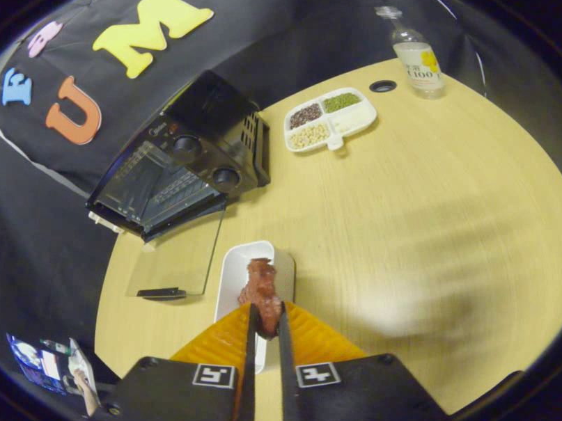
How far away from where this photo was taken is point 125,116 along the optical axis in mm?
576

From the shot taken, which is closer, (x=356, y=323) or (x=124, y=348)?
(x=356, y=323)

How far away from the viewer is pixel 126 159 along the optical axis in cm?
26.3

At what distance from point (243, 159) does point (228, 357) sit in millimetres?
295

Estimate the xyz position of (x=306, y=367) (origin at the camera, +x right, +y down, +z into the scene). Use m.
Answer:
(0.011, 0.069, 0.065)

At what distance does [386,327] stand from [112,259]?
86.6 centimetres

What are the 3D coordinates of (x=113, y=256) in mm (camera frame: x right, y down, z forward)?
(-628, 195, 650)

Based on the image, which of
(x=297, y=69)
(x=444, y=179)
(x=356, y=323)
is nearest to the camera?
(x=356, y=323)

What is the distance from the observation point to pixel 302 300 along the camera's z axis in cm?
22.6

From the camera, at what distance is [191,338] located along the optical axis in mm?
266

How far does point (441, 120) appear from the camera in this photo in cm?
24.4

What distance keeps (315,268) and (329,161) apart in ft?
0.596

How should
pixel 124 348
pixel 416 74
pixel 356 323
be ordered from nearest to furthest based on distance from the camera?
pixel 356 323
pixel 416 74
pixel 124 348

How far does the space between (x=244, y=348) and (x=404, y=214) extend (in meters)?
0.215

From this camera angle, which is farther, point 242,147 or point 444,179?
point 242,147

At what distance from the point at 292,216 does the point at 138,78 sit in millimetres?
700

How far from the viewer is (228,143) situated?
30.2cm

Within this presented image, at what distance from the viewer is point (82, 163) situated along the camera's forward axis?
68.2 cm

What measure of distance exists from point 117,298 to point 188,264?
0.362m

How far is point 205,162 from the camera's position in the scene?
0.934 feet

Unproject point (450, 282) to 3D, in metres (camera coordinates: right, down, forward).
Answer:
(0.161, 0.076, 0.153)

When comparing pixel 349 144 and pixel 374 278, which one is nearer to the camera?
pixel 374 278

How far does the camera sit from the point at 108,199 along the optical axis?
392mm
